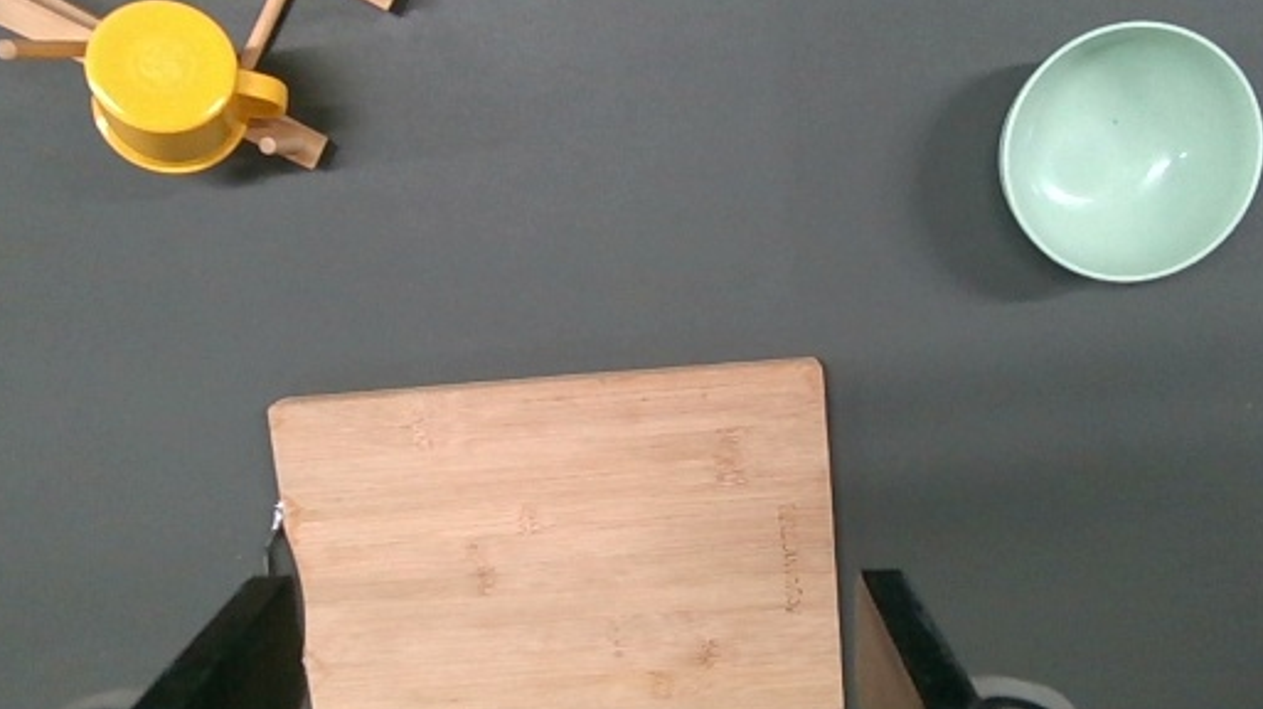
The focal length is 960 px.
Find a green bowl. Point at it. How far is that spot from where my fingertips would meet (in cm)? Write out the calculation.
Where the fingertips would meet: pixel (582, 634), depth ≈ 16.4 cm
Green bowl: pixel (1136, 129), depth ≈ 53.4 cm
Forward = object depth − fingertip depth = 53.4 − 16.4 = 37.0 cm
Right of the fingertips ≈ 28.8 cm
Down from the fingertips ≈ -14.4 cm
Distance = √(forward² + right² + down²) = √(37.0² + 28.8² + (-14.4)²) = 49.0 cm
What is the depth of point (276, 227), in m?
0.566
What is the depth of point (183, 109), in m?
0.455
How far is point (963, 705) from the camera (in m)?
0.113
